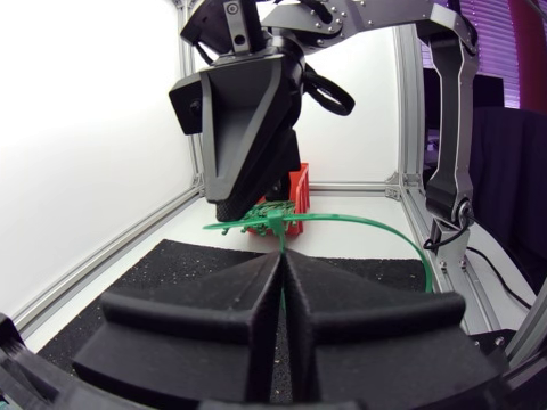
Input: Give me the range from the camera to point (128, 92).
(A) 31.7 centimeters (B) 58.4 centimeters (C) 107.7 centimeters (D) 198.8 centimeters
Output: (B)
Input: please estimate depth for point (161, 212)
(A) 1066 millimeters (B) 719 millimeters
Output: (B)
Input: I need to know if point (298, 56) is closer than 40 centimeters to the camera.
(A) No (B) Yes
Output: (B)
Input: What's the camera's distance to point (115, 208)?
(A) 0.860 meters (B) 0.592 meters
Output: (B)
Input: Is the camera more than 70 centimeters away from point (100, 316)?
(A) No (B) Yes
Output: (A)
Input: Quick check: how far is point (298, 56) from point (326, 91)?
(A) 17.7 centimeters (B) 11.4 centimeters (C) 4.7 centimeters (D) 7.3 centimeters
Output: (C)
